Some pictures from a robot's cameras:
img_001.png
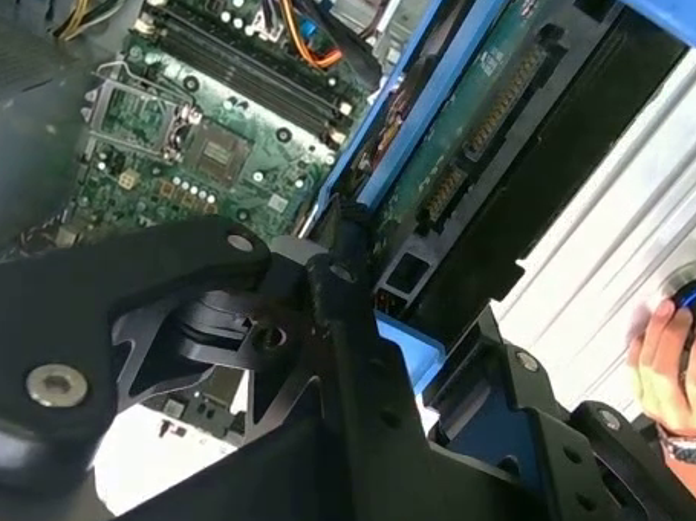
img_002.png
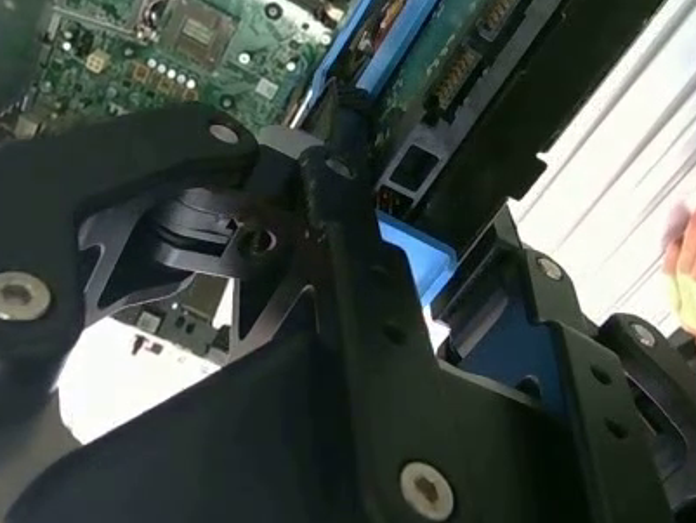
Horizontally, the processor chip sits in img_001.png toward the left.
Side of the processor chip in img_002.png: left.
